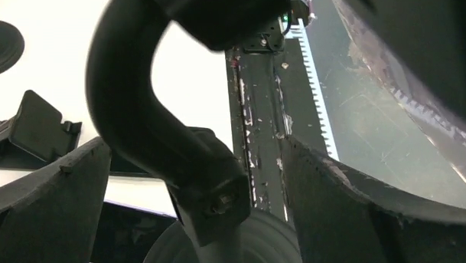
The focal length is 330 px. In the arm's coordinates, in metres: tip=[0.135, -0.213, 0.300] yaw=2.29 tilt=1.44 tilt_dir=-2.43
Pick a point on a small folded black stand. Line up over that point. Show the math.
Small folded black stand: pixel (30, 134)
Spot straight below the gripper: (197, 244)
Gap right in the image ≈ -0.193 m
Gap up in the image ≈ 0.106 m
Image right, in the arm's axes = (cos(yaw), sin(yaw)) = (cos(2.29), sin(2.29)) = (-0.659, 0.752)
Image up, in the arm's axes = (-sin(yaw), cos(yaw)) = (-0.752, -0.659)
Move = gap right × image right + gap up × image up = -0.193 × (-0.659, 0.752) + 0.106 × (-0.752, -0.659) = (0.047, -0.215) m
Target = tip + move = (0.135, -0.213) + (0.047, -0.215) = (0.182, -0.428) m
Distance to move = √(0.047² + (-0.215)²) = 0.220 m
Lined up before the move (within 0.02 m)? 0.220 ≥ 0.02, so no
